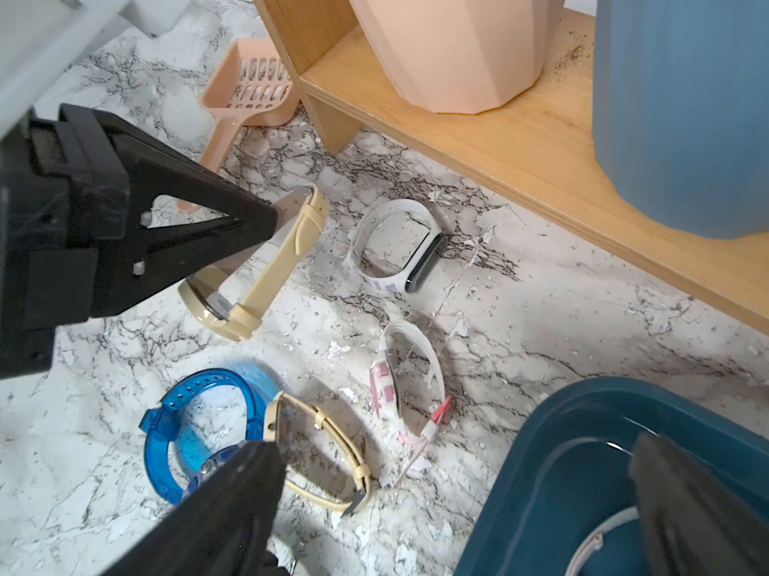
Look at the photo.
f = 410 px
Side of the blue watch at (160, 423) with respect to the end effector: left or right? Left
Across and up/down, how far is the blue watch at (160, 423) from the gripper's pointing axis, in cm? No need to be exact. Left 17 cm, then down 11 cm
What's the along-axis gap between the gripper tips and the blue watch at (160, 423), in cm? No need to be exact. 10 cm
